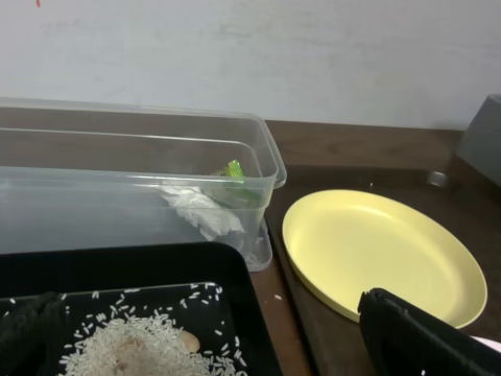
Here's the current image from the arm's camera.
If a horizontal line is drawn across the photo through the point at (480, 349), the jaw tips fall above it.
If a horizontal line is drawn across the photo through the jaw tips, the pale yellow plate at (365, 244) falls above it.
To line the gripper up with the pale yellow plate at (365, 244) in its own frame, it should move 16.1 centimetres to the right and 13.5 centimetres down.
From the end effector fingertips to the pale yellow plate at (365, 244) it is 30.3 centimetres.
